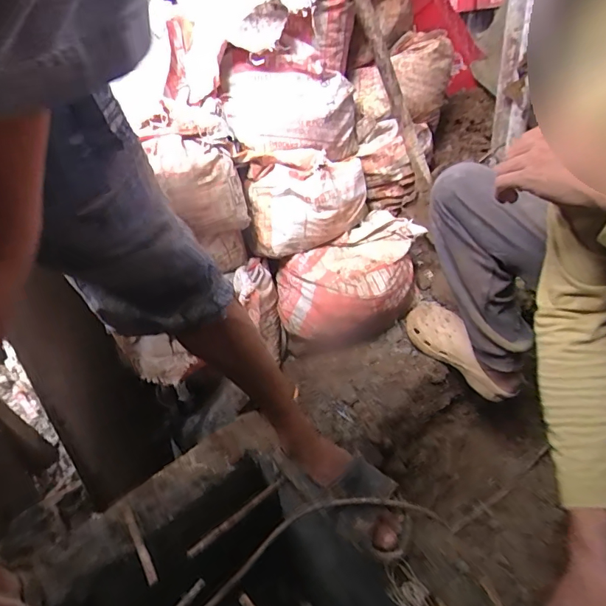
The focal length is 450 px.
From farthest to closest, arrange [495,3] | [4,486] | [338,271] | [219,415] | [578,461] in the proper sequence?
[495,3] → [4,486] → [338,271] → [219,415] → [578,461]

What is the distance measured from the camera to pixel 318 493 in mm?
653

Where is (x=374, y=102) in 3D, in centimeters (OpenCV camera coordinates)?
(17.6, -49.1, 109.6)

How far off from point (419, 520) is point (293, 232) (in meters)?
0.60

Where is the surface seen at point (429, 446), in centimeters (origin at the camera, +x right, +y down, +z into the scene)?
(27.6, 31.3, 98.0)

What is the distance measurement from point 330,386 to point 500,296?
1.189ft

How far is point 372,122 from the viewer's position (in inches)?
43.20

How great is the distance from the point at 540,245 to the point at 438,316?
1.106 feet

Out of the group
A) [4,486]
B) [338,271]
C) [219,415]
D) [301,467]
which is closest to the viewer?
[301,467]

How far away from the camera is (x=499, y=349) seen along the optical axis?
816 millimetres

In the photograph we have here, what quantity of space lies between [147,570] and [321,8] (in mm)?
1040

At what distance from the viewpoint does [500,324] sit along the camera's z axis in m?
0.79

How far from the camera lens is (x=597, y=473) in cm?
45.6

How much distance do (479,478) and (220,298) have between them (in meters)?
0.78

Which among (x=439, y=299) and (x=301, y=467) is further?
(x=439, y=299)

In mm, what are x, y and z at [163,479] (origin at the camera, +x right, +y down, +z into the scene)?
(-240, 304, 771)

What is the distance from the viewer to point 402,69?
3.482 ft

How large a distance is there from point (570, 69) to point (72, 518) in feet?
4.51

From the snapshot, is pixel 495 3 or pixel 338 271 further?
pixel 495 3

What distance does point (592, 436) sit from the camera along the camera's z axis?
18.38 inches

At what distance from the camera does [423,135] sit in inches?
44.64

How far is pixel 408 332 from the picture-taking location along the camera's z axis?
96.6 centimetres

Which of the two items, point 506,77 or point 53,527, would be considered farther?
point 506,77
